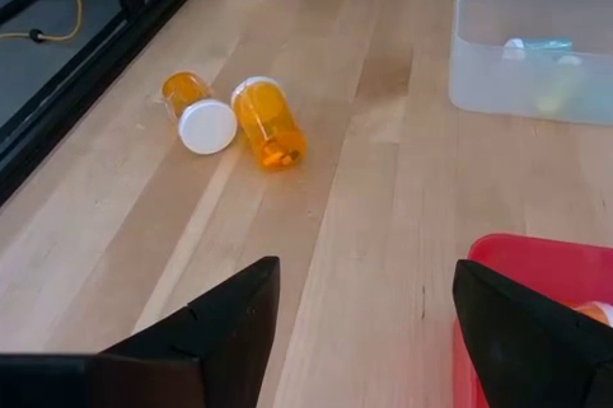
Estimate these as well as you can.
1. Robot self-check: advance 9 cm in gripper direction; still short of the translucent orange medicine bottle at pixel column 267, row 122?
yes
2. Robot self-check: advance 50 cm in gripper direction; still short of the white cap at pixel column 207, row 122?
no
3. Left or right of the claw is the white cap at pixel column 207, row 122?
left
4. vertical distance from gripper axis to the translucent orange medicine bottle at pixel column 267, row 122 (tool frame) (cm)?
0.9 cm up
